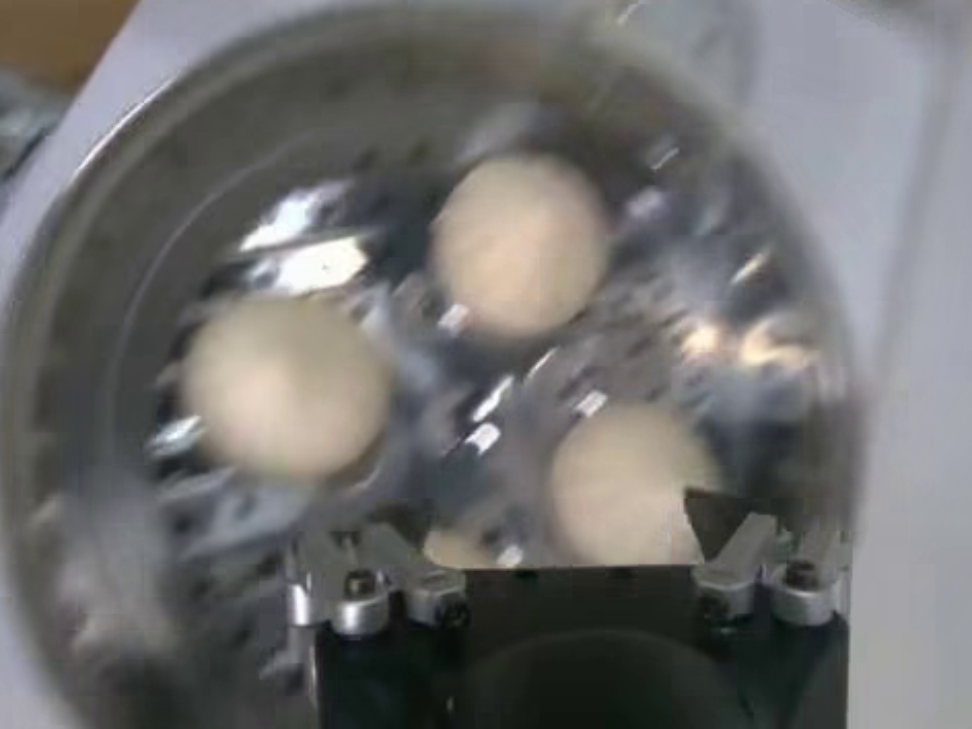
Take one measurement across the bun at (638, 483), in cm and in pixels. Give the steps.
Actual span ≈ 6.9 cm
Opposite edges: (550, 483), (711, 483)
Span in the image = 711 - 550 = 161 px
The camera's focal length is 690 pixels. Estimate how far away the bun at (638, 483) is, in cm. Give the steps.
Distance = focal length × actual span / span in the image = 690 × 6.9 / 161 = 29.6 cm
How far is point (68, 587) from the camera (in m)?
0.20
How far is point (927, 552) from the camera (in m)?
0.51
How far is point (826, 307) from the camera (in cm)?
27.7
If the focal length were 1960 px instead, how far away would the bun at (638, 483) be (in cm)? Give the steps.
Distance = focal length × actual span / span in the image = 1960 × 6.9 / 161 = 84.0 cm
